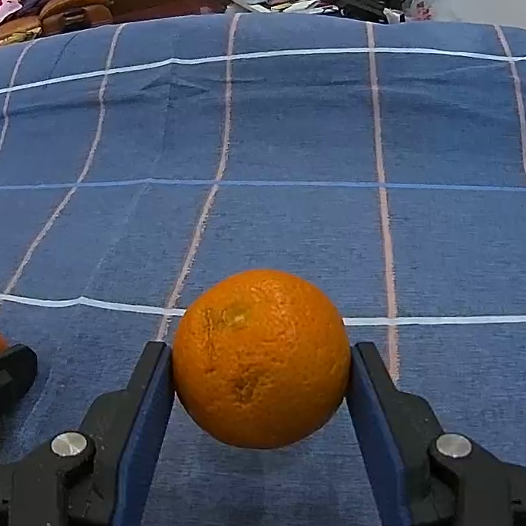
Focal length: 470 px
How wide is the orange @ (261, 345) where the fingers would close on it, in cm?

4.2 centimetres

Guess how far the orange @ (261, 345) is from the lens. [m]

0.102 metres

